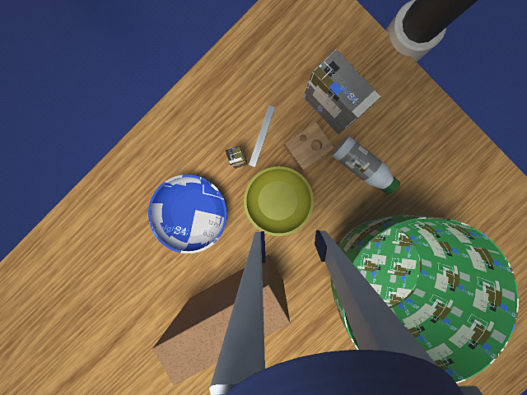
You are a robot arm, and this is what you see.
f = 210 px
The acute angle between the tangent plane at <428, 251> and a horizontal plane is 68 degrees.
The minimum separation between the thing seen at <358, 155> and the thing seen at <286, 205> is 0.065 metres.
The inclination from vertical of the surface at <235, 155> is 90 degrees.
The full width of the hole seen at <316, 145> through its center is 0.020 metres.
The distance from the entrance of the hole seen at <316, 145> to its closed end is 0.015 metres.
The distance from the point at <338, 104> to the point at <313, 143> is 0.085 metres.
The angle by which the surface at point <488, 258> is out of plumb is 2 degrees.
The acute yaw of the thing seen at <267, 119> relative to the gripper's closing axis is 70 degrees.
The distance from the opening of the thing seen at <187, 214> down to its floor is 0.031 metres.
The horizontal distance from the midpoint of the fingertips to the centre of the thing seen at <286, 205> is 0.016 metres.
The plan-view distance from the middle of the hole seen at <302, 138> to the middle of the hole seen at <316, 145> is 0.027 metres.
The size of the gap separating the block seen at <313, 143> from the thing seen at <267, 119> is 0.038 metres.
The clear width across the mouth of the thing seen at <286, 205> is 0.112 metres.
